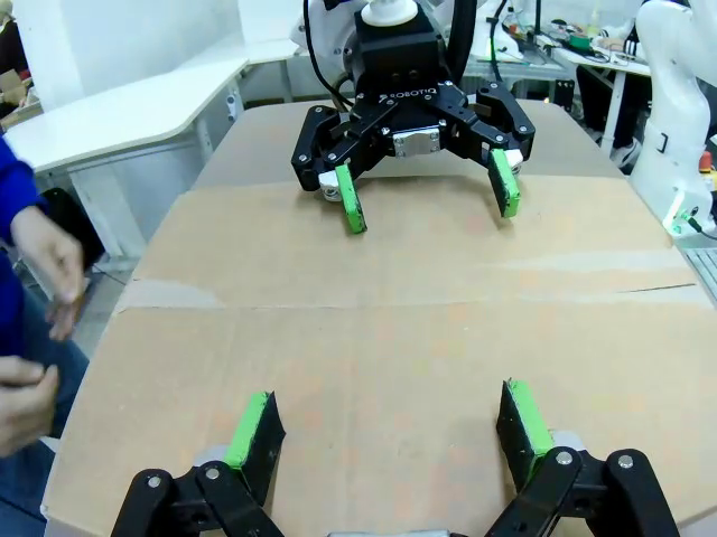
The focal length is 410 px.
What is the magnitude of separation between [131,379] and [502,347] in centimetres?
16.3

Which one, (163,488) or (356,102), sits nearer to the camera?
(163,488)

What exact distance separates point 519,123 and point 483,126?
0.023 meters

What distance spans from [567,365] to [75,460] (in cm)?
20.9

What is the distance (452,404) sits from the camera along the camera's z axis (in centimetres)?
14.4

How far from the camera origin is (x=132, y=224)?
1.663 m

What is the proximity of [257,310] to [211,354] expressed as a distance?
1.20 inches

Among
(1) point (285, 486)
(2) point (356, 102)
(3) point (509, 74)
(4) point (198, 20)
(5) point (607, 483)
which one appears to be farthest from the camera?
(4) point (198, 20)

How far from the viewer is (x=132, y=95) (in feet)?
3.205

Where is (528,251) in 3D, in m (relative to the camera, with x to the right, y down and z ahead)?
(0.090, -0.012, 0.204)

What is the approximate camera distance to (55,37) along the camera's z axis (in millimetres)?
1144

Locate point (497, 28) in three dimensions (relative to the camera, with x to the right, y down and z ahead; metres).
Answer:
(0.565, -1.000, 1.377)

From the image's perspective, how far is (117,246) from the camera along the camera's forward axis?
1.735 metres

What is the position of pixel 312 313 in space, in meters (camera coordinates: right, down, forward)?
(-0.021, 0.018, 0.184)

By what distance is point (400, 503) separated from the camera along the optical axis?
0.383 ft

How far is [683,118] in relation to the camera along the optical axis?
1.490 feet

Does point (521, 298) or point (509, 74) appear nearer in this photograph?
point (521, 298)

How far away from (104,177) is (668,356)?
6.192 feet

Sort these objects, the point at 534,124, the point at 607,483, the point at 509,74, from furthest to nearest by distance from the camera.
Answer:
1. the point at 509,74
2. the point at 534,124
3. the point at 607,483

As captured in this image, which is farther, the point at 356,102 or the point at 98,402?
the point at 356,102

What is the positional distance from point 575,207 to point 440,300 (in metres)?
0.122

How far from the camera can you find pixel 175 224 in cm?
24.6

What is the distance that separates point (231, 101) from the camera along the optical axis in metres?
1.509
